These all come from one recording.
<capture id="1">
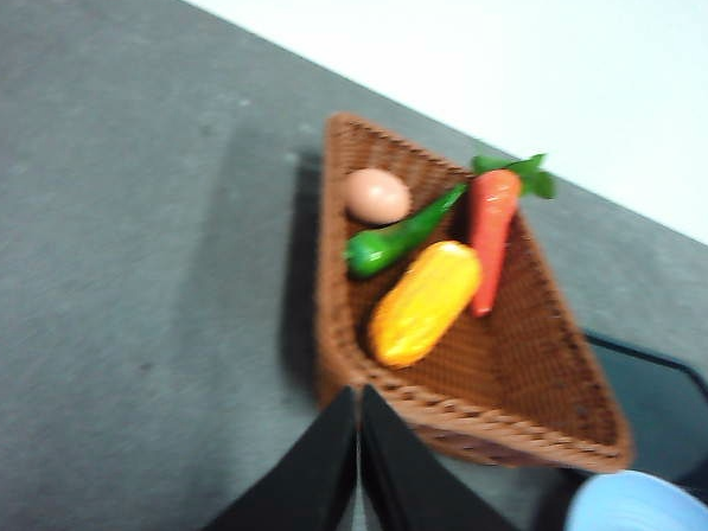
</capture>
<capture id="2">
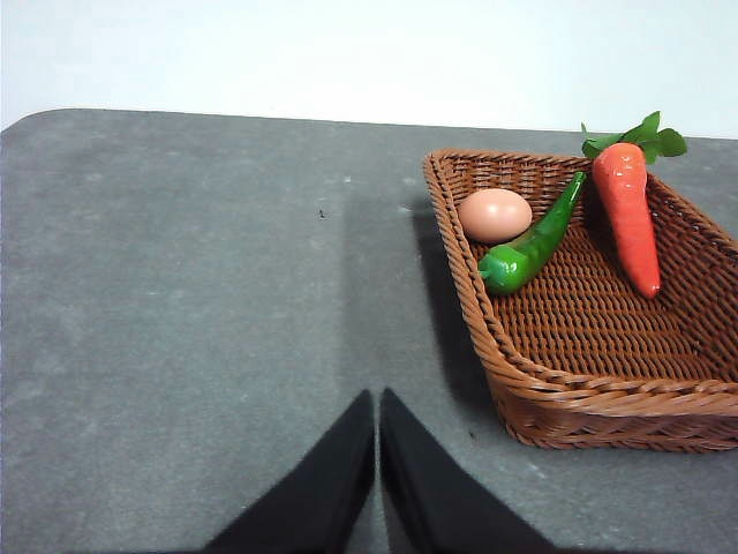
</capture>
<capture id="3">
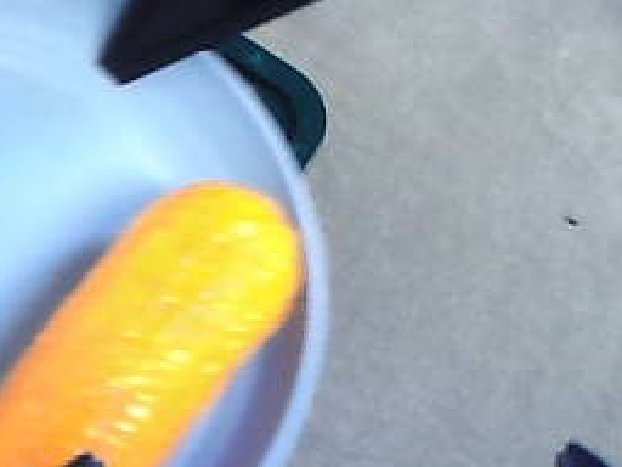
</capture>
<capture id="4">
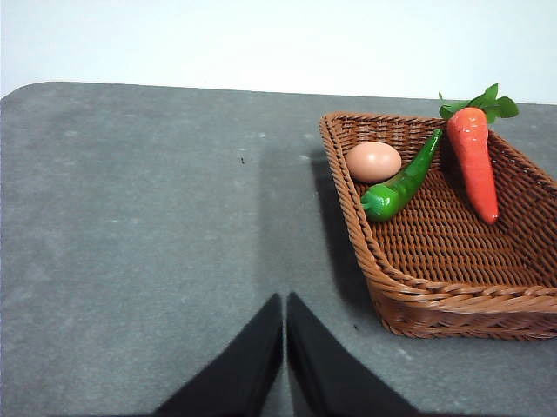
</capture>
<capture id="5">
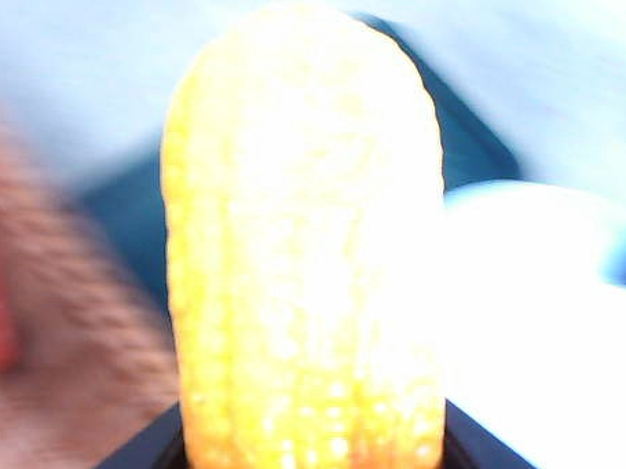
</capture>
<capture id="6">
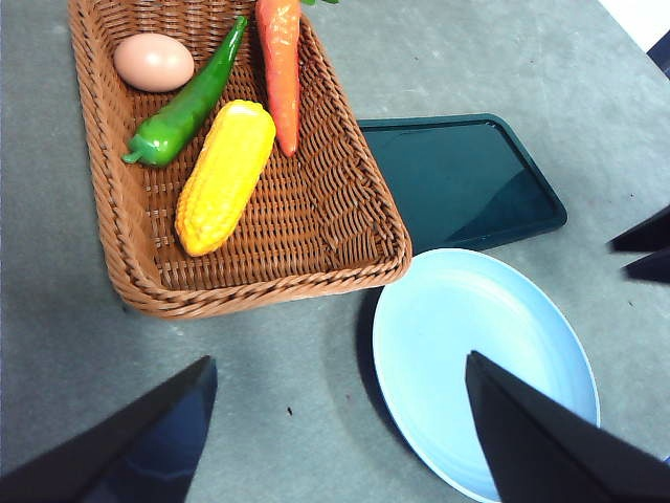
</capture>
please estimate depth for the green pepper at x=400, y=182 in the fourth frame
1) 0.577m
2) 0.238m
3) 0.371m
3) 0.371m
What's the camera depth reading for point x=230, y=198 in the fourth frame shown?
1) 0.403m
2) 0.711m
1) 0.403m
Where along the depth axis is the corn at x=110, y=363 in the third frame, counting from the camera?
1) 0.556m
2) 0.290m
2) 0.290m
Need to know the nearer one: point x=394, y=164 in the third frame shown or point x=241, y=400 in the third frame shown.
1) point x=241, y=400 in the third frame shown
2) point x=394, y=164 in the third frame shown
1) point x=241, y=400 in the third frame shown
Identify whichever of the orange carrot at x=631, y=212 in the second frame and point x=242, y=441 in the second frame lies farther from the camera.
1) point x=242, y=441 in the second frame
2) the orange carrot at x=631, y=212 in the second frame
2) the orange carrot at x=631, y=212 in the second frame
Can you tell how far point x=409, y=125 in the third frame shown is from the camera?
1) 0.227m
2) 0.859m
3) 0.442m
3) 0.442m
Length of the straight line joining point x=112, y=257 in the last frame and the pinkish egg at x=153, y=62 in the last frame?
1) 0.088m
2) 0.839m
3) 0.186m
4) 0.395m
3) 0.186m
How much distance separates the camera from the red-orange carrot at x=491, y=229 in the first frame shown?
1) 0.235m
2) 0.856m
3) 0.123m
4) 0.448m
4) 0.448m
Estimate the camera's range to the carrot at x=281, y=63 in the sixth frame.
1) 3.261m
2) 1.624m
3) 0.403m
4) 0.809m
3) 0.403m
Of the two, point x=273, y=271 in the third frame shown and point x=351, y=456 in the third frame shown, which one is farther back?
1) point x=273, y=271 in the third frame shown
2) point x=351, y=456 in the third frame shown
2) point x=351, y=456 in the third frame shown
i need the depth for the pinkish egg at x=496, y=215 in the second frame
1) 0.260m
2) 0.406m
2) 0.406m
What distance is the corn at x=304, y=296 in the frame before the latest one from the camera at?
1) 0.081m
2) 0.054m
1) 0.081m
